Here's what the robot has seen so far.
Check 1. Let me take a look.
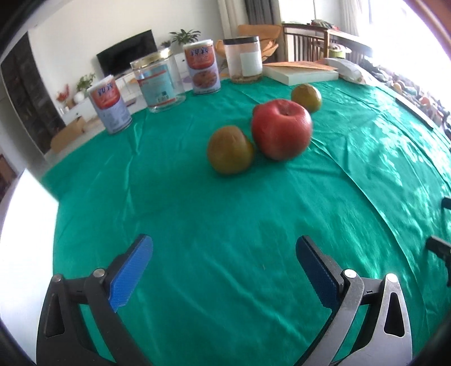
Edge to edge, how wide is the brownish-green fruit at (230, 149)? 4.4 cm
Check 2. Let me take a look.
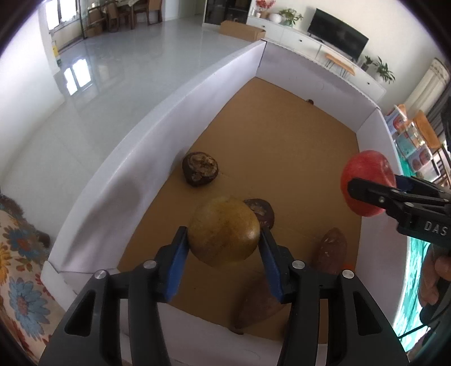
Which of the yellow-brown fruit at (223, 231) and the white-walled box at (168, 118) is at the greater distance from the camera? the white-walled box
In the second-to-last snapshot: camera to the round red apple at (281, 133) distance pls 15.2 cm
